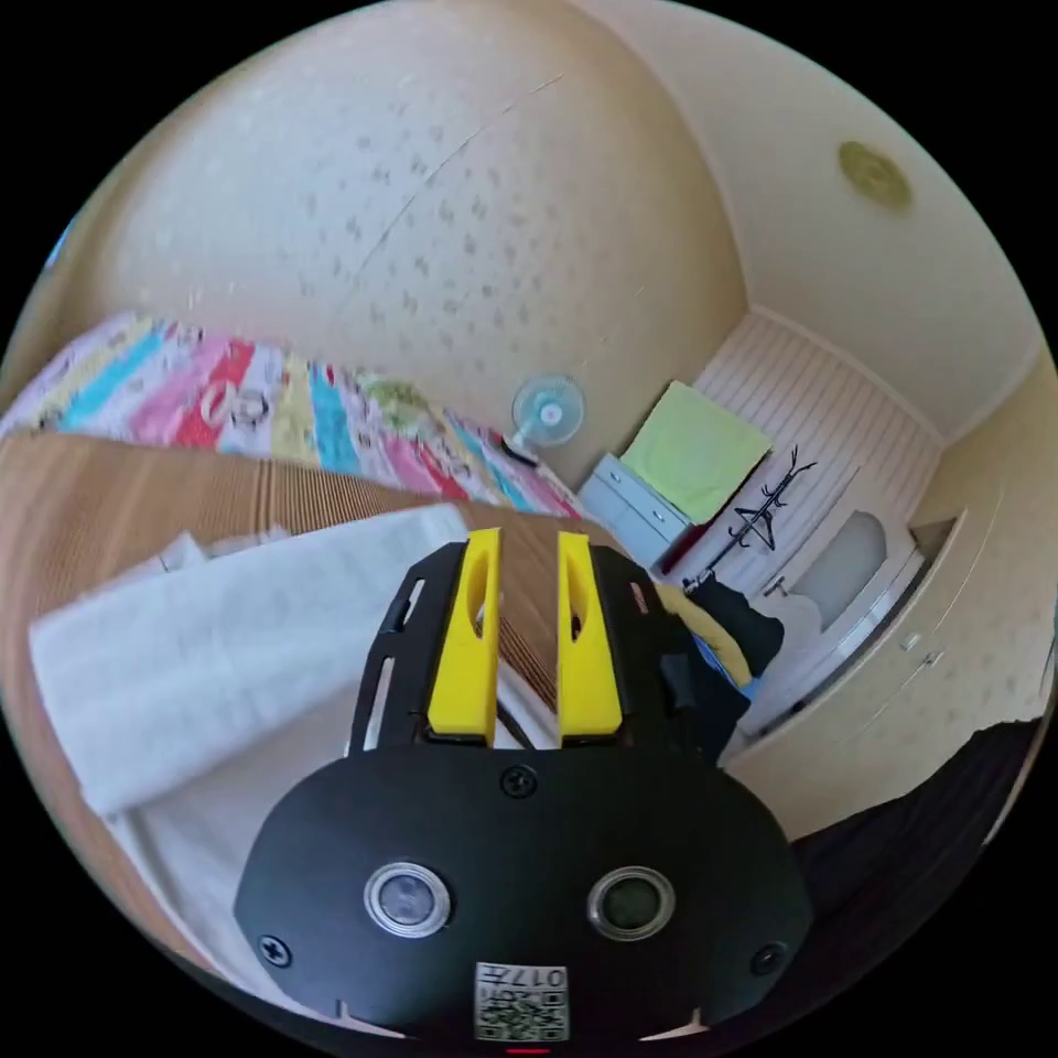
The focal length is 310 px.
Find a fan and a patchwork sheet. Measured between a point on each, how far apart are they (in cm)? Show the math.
Fan: at (549, 409), depth ≈ 146.9 cm
Patchwork sheet: at (387, 446), depth ≈ 86.5 cm
Offset in the image plane ≈ 64.2 cm
Depth offset = 146.9 - 86.5 = 60.4 cm
Distance = sqrt(offset in the image plane^2 + depth offset^2) = sqrt(64.2^2 + 60.4^2) = 88.1 cm
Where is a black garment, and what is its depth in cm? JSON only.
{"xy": [758, 637], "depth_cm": 61.1}
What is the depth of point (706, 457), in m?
2.16
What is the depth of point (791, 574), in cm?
190.8
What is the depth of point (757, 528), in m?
2.10
